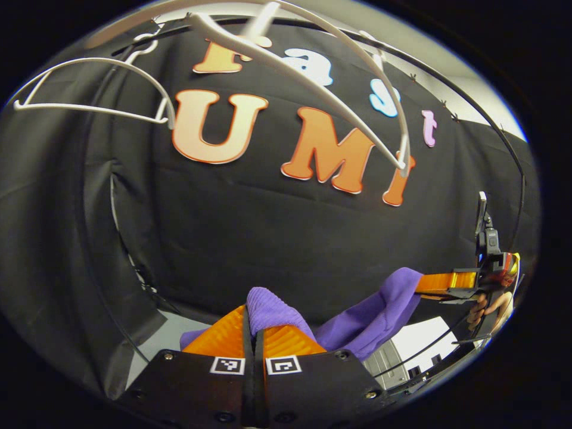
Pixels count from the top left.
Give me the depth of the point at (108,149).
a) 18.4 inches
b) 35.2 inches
a
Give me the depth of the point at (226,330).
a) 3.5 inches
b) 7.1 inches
a
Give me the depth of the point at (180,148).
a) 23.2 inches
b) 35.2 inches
a
